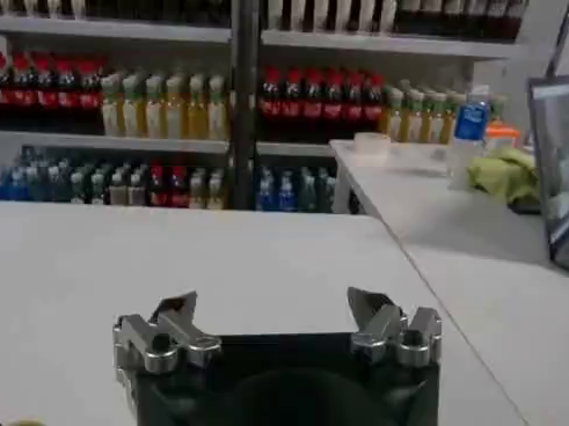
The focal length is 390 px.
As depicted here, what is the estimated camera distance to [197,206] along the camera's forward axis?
1.410 m

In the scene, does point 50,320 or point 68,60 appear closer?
point 50,320

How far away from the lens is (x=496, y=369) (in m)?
0.352

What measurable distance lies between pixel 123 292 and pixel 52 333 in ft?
0.267

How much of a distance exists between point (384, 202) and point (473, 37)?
0.947 m

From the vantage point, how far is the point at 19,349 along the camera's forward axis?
322 millimetres

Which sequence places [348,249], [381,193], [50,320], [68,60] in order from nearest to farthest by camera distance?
[50,320], [348,249], [381,193], [68,60]

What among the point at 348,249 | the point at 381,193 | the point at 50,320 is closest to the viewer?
the point at 50,320

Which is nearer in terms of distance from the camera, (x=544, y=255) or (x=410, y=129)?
(x=544, y=255)

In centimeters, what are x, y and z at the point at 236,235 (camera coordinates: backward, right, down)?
(-55.5, -7.0, 3.3)

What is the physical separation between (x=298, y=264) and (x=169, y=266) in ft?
0.529

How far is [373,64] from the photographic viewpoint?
5.130 ft

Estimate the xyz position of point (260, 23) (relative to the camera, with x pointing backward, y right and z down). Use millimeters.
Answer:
(-1149, -74, -564)

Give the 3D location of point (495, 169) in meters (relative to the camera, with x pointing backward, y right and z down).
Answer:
(-0.801, 0.428, -0.088)

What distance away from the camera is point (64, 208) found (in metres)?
0.588

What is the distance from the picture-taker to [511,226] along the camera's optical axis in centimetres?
66.8

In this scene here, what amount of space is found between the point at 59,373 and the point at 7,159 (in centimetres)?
164.0

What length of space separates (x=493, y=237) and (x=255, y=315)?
430 millimetres

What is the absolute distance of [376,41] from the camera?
4.172ft

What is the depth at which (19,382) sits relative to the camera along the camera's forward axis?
29.1 cm

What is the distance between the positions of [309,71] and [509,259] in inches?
39.17

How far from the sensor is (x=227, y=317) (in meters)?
0.386
